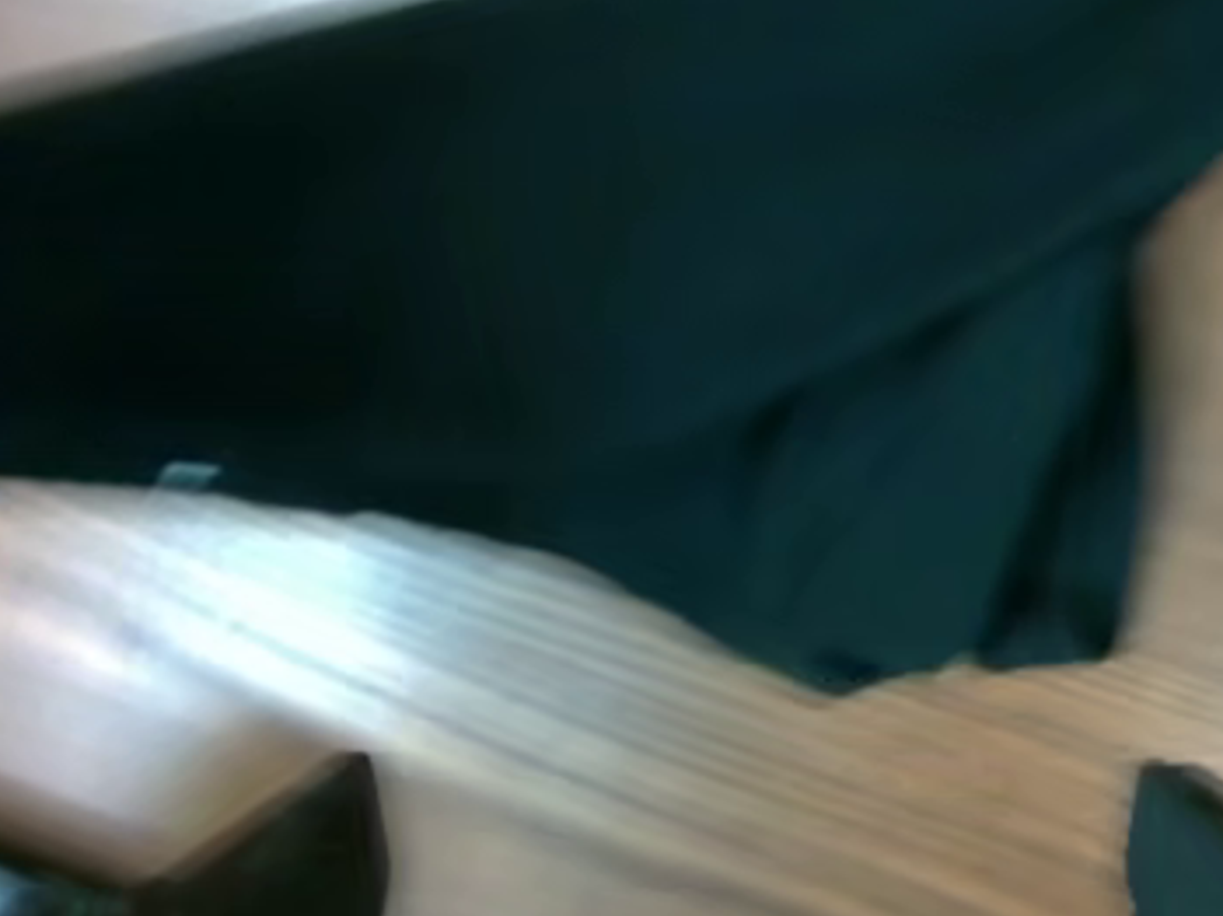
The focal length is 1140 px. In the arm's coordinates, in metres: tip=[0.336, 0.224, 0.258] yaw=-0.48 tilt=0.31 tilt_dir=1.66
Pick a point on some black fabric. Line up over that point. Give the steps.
Black fabric: pixel (602, 260)
Where the gripper would land: (931, 368)
Offset right in the picture ~ -0.103 m
Offset up in the picture ~ 0.032 m
Picture right, in the arm's axes = (cos(yaw), sin(yaw)) = (cos(-0.48), sin(-0.48)) = (0.887, -0.462)
Picture up, in the arm's axes = (-sin(yaw), cos(yaw)) = (0.462, 0.887)
Move = offset right * picture right + offset up * picture up = -0.103 * (0.887, -0.462) + 0.032 * (0.462, 0.887) = (-0.077, 0.076) m
Target = tip + move = (0.336, 0.224) + (-0.077, 0.076) = (0.259, 0.300) m
Distance to move = sqrt((-0.077)**2 + 0.076**2) = 0.108 m
Lined up already (within 0.02 m)? 0.108 >= 0.02, so no
